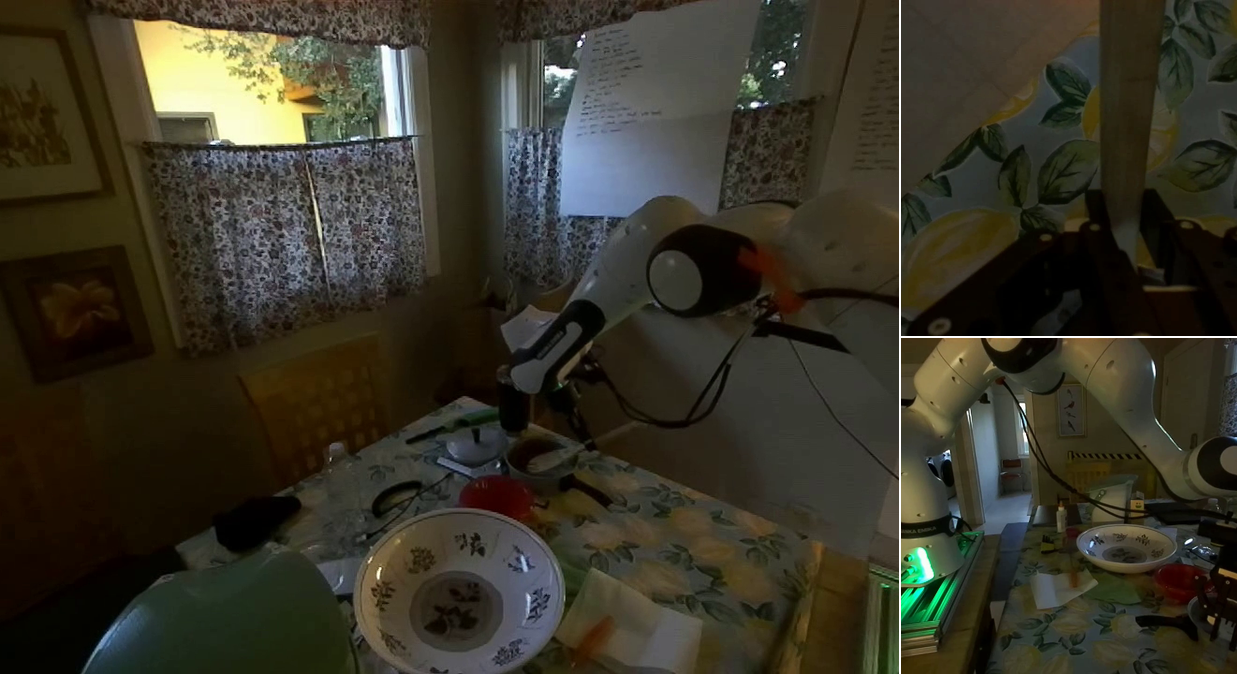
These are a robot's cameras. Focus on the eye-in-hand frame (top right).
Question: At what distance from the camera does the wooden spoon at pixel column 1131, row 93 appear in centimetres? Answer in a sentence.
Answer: The wooden spoon at pixel column 1131, row 93 sits about 12.6 centimetres away.

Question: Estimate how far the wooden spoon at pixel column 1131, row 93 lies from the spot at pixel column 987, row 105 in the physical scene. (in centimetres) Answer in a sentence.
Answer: My estimate is 96.9 centimetres.

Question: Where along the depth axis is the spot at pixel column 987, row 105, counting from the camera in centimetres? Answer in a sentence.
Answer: I'd estimate 104.1 centimetres.

